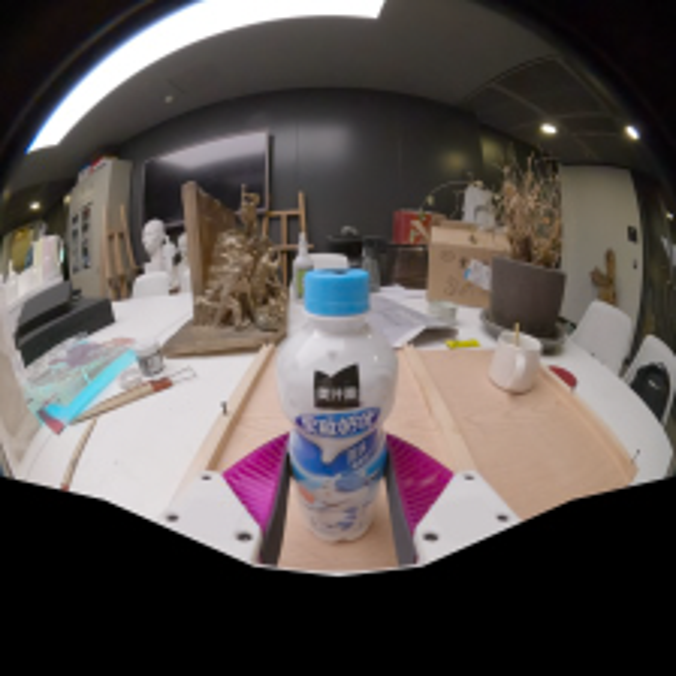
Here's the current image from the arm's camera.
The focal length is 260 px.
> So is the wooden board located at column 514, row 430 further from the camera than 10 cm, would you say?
Yes
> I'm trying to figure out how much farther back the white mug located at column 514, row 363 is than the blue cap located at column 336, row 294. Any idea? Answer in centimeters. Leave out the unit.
24.4
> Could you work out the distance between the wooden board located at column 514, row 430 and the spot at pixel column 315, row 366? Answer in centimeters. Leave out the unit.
32.9
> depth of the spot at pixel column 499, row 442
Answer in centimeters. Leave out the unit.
26.8
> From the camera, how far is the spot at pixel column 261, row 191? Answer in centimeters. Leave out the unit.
210.3
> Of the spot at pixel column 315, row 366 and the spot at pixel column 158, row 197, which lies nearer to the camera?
spot at pixel column 315, row 366
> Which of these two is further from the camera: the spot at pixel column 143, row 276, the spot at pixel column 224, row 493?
spot at pixel column 143, row 276
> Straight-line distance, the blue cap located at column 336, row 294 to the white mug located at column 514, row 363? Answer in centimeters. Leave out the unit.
37.3
